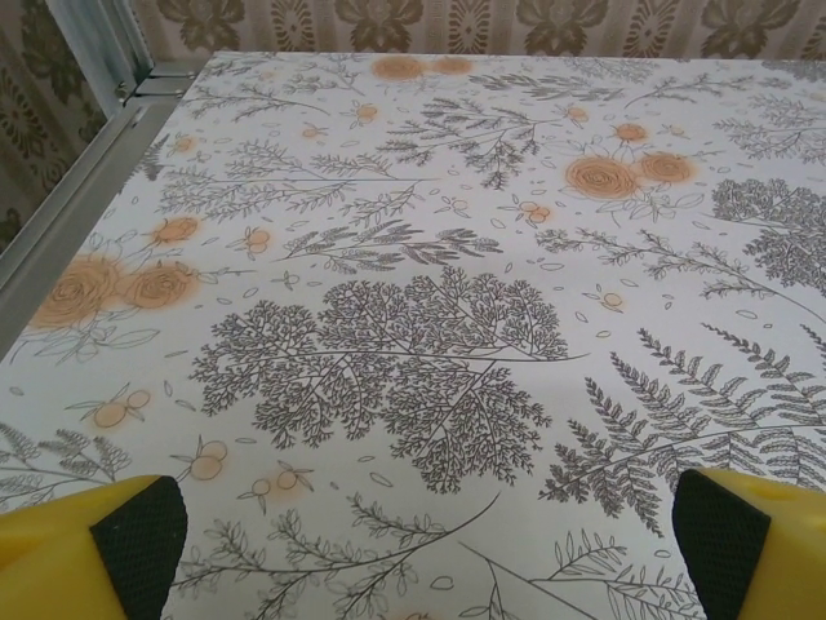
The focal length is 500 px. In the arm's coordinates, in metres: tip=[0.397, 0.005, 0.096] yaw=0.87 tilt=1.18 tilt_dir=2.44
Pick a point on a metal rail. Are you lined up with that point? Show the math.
Metal rail: at (71, 213)
Spot straight below the gripper: (426, 597)
Gap right in the picture ≈ -0.202 m
Gap up in the picture ≈ 0.198 m
Picture right, in the arm's axes = (cos(yaw), sin(yaw)) = (cos(0.87), sin(0.87)) = (0.645, 0.764)
Picture up, in the arm's axes = (-sin(yaw), cos(yaw)) = (-0.764, 0.645)
Move = gap right × picture right + gap up × picture up = -0.202 × (0.645, 0.764) + 0.198 × (-0.764, 0.645) = (-0.282, -0.027) m
Target = tip + move = (0.397, 0.005) + (-0.282, -0.027) = (0.115, -0.022) m
Length of the move = √((-0.282)² + (-0.027)²) = 0.283 m
Lined up (within 0.02 m)? 0.283 ≥ 0.02, so no
